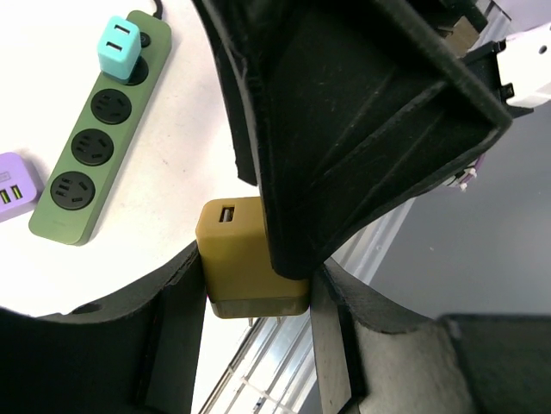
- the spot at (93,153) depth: 31.8 centimeters
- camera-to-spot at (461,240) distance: 47.9 centimeters
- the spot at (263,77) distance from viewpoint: 7.4 centimeters
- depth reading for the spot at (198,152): 38.0 centimeters
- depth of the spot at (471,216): 49.0 centimeters
